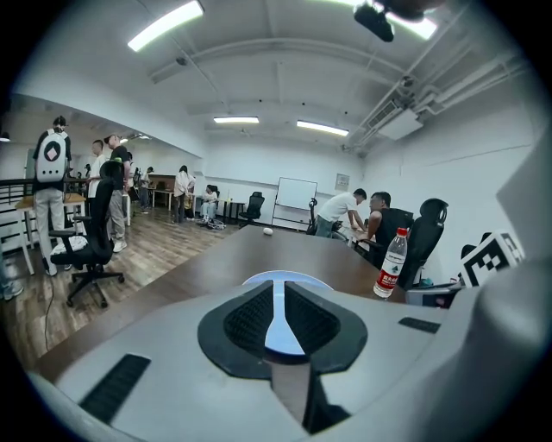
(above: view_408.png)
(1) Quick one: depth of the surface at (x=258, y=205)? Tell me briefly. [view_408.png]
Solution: I'd estimate 12 ft.
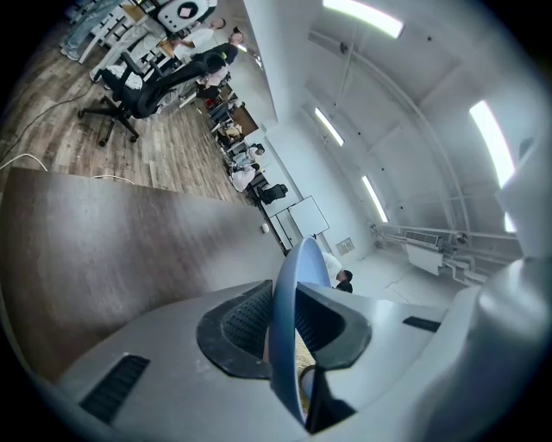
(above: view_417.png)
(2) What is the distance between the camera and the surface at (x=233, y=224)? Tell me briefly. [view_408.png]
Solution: Around 13 ft.
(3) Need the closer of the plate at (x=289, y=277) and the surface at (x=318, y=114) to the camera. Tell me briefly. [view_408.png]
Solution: the plate at (x=289, y=277)
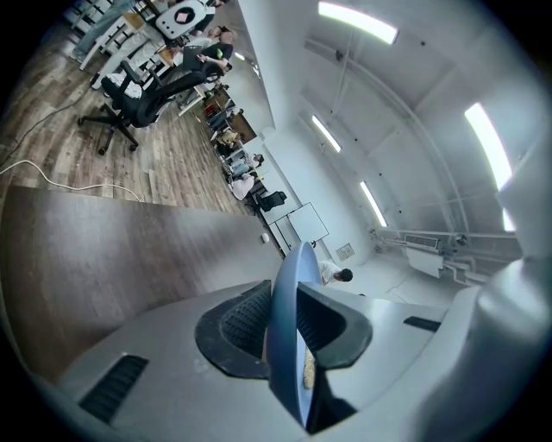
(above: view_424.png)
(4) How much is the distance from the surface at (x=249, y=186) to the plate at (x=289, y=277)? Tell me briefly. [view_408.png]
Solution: approx 14 ft
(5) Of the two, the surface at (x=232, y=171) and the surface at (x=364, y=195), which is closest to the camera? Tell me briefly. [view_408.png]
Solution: The closer one is the surface at (x=364, y=195).
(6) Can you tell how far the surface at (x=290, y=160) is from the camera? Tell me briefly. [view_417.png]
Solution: I'd say 14 ft.
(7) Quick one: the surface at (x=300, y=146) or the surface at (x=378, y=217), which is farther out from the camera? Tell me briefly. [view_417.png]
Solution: The surface at (x=300, y=146), by depth.
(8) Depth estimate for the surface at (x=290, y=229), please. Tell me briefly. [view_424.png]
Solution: The camera is 14 ft from the surface at (x=290, y=229).
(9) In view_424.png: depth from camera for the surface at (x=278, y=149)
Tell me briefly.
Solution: It's roughly 14 ft from the lens.
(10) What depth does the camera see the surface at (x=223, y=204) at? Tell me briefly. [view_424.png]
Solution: The surface at (x=223, y=204) sits about 8 ft away.
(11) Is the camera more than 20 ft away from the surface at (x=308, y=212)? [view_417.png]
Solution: nope
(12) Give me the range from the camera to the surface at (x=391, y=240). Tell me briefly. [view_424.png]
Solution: The camera is 9 ft from the surface at (x=391, y=240).
